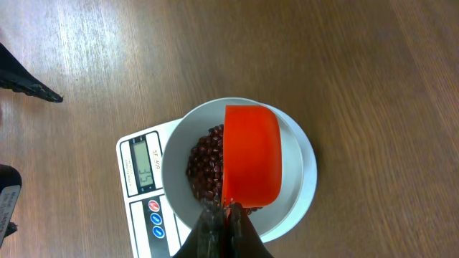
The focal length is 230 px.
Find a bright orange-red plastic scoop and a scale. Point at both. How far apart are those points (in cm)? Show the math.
Bright orange-red plastic scoop: pixel (252, 153), depth ≈ 11.6 cm
Scale: pixel (158, 230), depth ≈ 25.9 cm
Offset in the image plane ≈ 13.6 cm
Depth offset = 25.9 − 11.6 = 14.3 cm
Total distance = √(offset in the image plane² + depth offset²) = √(13.6² + 14.3²) = 19.7 cm
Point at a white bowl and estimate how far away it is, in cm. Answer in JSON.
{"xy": [204, 117], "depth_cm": 22.4}
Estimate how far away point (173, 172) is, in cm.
21.6
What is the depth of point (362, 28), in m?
0.291
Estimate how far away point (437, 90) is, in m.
0.266
